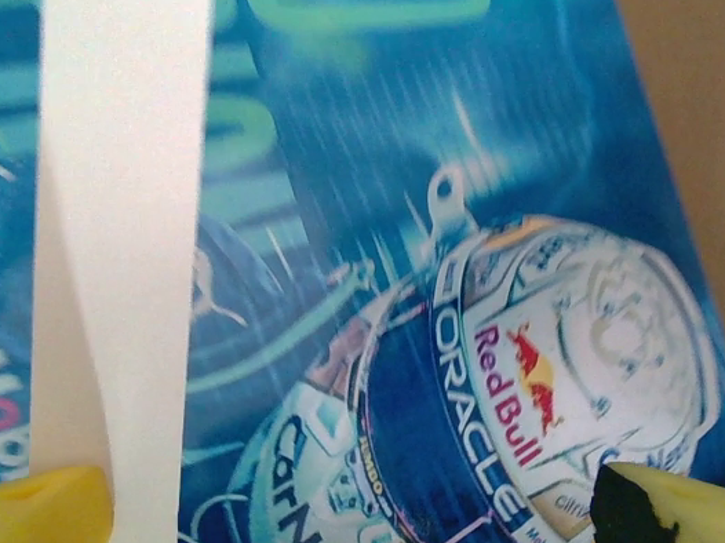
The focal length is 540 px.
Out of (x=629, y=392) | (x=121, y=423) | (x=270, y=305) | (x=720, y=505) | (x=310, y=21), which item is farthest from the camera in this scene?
(x=629, y=392)

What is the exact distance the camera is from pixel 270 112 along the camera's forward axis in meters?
0.18

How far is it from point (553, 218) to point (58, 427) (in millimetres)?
185

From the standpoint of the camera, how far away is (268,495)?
0.15 m

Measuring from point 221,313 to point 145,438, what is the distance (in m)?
0.04

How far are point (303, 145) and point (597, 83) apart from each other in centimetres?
14.4

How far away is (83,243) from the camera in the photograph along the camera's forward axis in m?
0.13

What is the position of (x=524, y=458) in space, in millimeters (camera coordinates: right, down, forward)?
(58, 67, 194)

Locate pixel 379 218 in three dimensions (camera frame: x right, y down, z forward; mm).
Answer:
(6, -18, 186)

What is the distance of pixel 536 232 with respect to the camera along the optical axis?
21.4 centimetres

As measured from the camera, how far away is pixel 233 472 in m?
0.15

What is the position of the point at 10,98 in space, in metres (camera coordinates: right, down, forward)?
(-0.096, -0.047, 0.145)

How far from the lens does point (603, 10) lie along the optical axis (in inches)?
9.93

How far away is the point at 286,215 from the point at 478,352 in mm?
83

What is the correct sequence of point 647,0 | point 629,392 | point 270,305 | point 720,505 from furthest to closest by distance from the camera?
point 647,0
point 629,392
point 270,305
point 720,505

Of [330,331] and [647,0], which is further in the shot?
[647,0]

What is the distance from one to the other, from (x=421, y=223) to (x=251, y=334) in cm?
7.2

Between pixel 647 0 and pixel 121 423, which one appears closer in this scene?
pixel 121 423

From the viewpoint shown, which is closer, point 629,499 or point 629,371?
point 629,499

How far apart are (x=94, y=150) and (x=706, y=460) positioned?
261 millimetres

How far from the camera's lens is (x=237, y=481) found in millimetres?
152

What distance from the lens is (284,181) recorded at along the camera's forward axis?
0.571 ft

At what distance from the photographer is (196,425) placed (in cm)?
15.0
